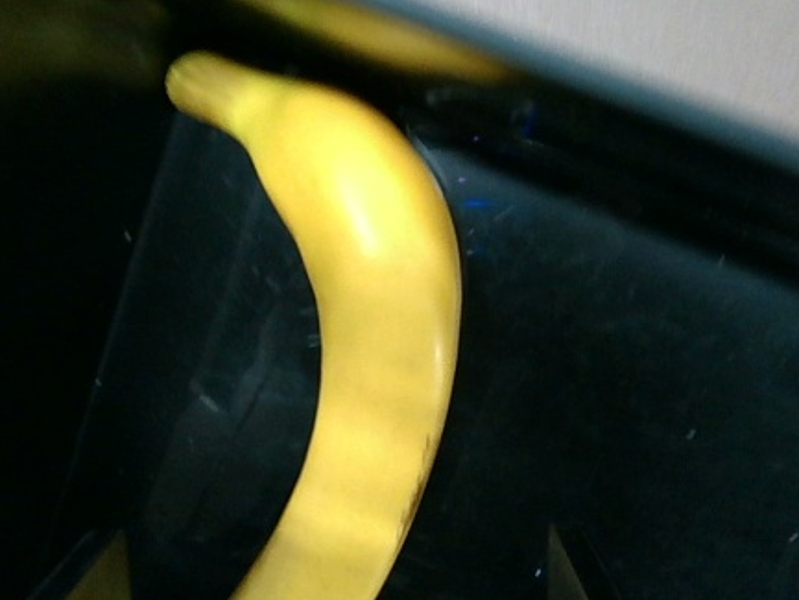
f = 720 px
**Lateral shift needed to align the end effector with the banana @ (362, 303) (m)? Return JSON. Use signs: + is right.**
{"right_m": 0.005}

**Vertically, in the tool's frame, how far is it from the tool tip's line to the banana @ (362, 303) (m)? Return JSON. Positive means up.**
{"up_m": 0.055}

